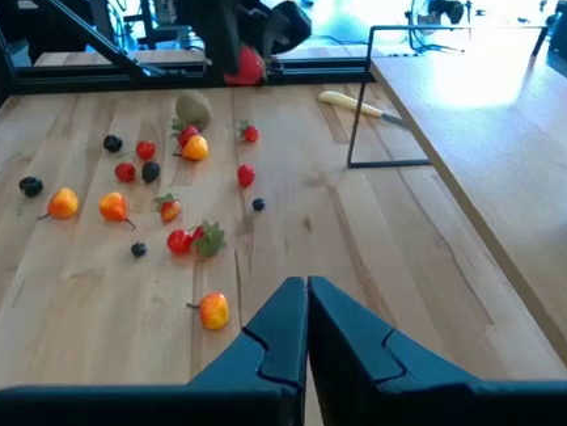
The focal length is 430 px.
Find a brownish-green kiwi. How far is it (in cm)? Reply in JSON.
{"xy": [193, 110], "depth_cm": 60.9}
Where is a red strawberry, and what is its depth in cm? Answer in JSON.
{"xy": [245, 171], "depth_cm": 52.8}
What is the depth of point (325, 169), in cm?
56.1
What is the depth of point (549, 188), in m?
0.298
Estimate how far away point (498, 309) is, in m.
0.397
